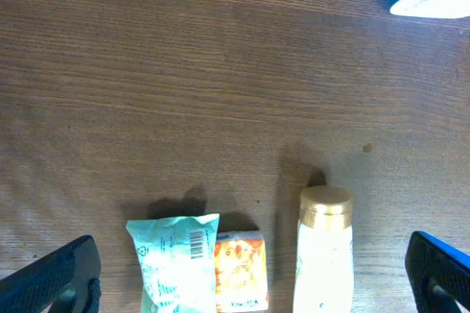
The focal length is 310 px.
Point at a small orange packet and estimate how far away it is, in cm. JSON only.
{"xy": [239, 274], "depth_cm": 28.9}
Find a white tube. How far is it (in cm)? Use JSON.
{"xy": [324, 250], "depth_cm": 25.5}
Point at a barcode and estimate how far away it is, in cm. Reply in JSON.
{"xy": [199, 244], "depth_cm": 27.4}
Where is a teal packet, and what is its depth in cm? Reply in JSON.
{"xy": [175, 261], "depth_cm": 27.0}
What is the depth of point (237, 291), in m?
0.292
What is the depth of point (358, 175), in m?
0.322
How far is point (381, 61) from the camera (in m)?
0.307
